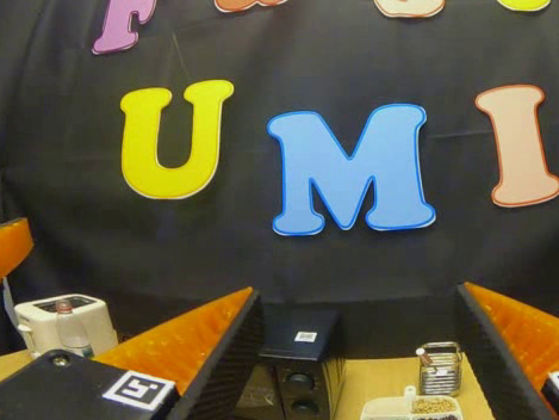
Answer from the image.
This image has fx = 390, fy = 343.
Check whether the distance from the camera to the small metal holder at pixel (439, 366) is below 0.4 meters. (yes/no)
no

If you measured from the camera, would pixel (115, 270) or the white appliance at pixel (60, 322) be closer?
the white appliance at pixel (60, 322)

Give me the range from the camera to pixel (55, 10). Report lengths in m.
roughly 1.047 meters

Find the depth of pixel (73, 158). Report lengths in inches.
roughly 38.6 inches

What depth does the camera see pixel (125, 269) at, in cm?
roughly 94.0 centimeters

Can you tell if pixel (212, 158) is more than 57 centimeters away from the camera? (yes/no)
yes

